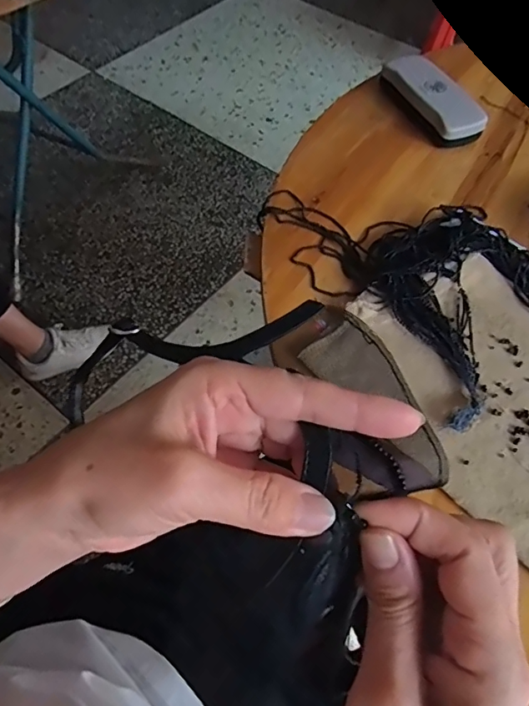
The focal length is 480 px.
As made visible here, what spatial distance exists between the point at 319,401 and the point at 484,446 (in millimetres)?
266

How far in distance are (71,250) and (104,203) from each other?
220mm

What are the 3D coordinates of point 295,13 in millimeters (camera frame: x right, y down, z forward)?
(140, -1521, 2168)

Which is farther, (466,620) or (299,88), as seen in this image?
(299,88)

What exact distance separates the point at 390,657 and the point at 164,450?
105 millimetres

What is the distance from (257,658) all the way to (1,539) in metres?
0.111

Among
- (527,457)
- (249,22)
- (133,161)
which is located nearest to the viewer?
(527,457)

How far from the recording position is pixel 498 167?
58.3 cm

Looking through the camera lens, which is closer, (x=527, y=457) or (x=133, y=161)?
(x=527, y=457)

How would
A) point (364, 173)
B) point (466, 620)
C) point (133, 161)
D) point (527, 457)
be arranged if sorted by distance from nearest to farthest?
1. point (466, 620)
2. point (527, 457)
3. point (364, 173)
4. point (133, 161)

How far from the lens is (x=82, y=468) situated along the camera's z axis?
168 millimetres

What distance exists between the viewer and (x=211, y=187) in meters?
1.609

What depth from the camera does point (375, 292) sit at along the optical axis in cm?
46.1

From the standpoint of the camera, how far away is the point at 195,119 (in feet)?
5.896

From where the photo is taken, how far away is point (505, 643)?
159 mm

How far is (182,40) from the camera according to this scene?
2.065 m

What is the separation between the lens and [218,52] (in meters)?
2.010

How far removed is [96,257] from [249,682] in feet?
4.632

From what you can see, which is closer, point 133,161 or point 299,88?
point 133,161

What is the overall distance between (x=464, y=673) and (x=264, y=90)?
2050mm

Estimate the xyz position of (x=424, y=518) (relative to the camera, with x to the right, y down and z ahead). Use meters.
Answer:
(0.058, 0.060, 0.177)

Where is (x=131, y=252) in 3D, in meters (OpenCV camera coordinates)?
(-0.402, -0.303, 1.459)

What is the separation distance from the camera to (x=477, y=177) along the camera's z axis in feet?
1.887
